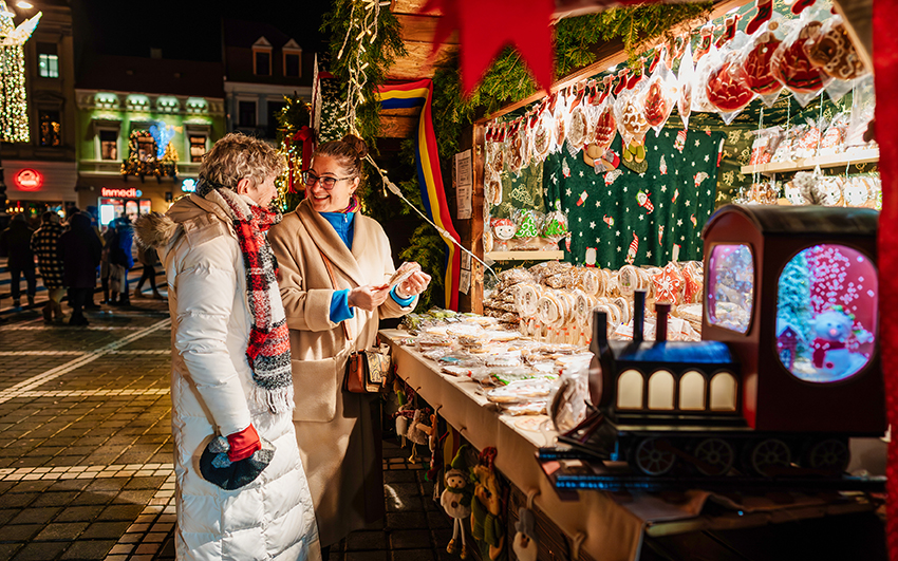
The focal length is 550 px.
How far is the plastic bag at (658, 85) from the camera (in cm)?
250.2
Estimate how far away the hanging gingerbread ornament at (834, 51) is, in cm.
147.8
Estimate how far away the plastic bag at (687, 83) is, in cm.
234.6
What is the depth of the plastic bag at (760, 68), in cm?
184.6
